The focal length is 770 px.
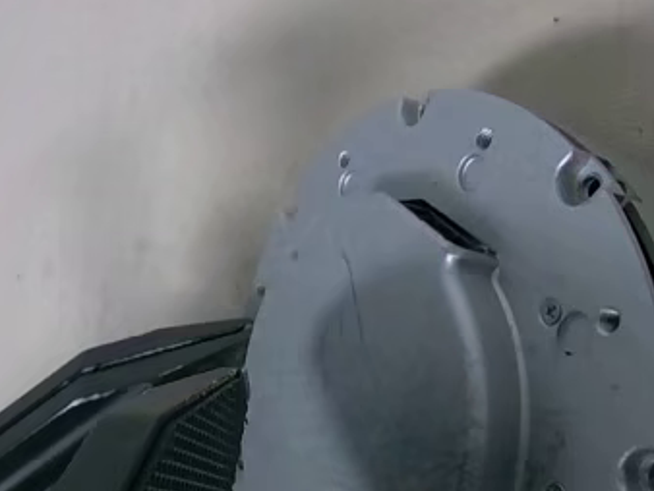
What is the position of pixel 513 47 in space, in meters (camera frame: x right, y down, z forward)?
(0.034, -0.036, 0.138)

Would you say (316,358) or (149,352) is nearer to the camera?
(316,358)

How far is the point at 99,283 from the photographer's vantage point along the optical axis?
285mm

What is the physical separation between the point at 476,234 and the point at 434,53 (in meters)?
0.068

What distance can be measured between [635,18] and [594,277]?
5.7cm

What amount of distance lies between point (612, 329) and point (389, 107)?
0.051 meters

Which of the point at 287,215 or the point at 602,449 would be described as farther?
the point at 287,215

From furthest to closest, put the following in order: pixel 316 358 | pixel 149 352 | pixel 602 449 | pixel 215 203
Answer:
1. pixel 215 203
2. pixel 149 352
3. pixel 316 358
4. pixel 602 449

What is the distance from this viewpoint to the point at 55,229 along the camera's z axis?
0.327m

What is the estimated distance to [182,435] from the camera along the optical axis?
0.260 ft

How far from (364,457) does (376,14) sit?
106mm

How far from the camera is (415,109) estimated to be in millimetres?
113

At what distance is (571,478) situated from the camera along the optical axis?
79 mm

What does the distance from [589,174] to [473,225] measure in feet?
0.059

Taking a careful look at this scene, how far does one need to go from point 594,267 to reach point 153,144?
0.198m

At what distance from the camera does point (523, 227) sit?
0.299 feet

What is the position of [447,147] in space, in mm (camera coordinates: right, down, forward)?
(17, -13, 104)

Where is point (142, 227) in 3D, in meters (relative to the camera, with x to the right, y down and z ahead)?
(-0.059, -0.006, 0.260)

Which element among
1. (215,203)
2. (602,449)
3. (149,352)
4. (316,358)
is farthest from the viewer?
(215,203)

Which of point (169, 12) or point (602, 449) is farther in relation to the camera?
point (169, 12)

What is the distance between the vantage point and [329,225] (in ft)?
0.369

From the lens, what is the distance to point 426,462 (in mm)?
90

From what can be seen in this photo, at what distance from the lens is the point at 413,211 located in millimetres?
105
